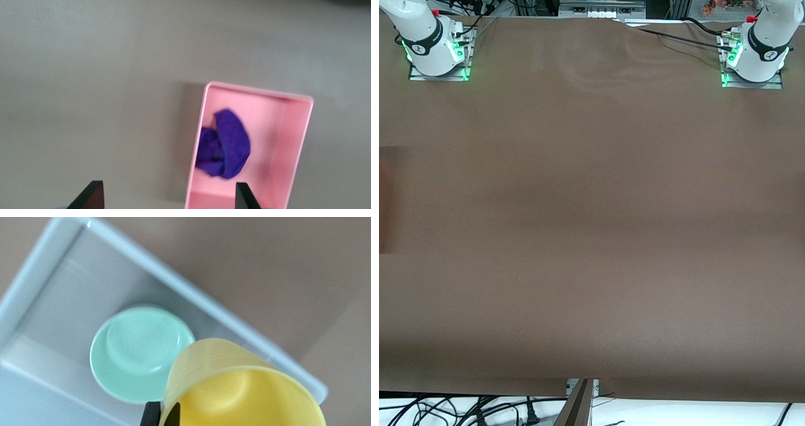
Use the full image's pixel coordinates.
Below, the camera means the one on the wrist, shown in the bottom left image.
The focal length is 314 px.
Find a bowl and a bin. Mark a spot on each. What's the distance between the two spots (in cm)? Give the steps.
Bowl: at (135, 351), depth ≈ 40.0 cm
Bin: at (27, 306), depth ≈ 37.3 cm
Difference across the image ≈ 13.9 cm
Depth difference = 40.0 - 37.3 = 2.7 cm
Straight-line distance = √(difference across the image² + depth difference²) = √(13.9² + 2.7²) = 14.2 cm
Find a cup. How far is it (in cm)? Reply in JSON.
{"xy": [252, 415], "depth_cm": 20.5}
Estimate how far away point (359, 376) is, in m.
0.452
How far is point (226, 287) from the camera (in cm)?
39.1
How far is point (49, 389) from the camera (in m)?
0.416
